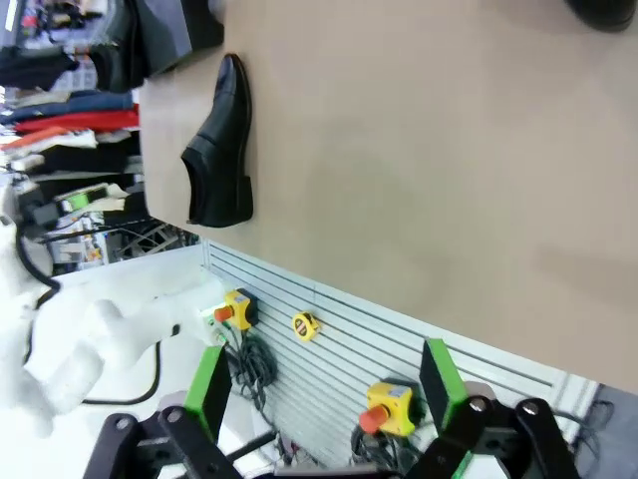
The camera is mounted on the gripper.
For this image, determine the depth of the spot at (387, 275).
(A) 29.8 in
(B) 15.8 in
(B)
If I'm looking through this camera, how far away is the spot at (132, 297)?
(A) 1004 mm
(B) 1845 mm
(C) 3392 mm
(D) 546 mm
(B)
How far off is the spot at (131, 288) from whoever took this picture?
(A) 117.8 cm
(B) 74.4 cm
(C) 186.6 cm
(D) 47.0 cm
(C)
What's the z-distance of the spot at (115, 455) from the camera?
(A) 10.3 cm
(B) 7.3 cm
(B)
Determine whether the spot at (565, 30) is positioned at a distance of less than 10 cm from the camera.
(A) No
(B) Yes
(A)
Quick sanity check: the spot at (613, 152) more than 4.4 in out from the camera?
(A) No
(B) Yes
(B)
